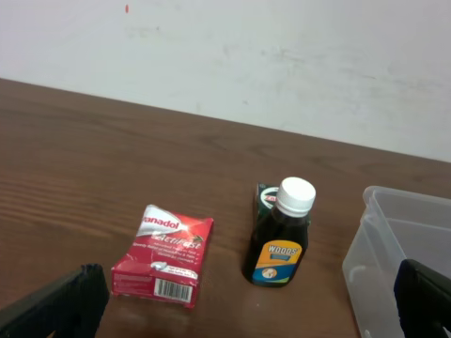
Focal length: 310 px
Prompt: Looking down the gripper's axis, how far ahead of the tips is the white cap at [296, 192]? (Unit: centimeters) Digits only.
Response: 14.2

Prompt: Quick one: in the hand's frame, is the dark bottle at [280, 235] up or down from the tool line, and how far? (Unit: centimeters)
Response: down by 9.1

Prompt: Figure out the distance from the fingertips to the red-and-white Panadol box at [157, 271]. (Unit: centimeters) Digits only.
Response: 17.2

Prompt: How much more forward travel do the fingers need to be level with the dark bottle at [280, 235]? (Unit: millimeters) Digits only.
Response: 137

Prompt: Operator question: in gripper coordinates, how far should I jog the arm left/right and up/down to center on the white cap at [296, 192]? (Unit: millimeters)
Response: right by 43 / down by 52

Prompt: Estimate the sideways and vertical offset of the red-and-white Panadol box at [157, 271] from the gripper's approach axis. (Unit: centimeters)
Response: left by 6.9 / down by 11.0

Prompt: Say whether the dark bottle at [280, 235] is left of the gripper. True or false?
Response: false

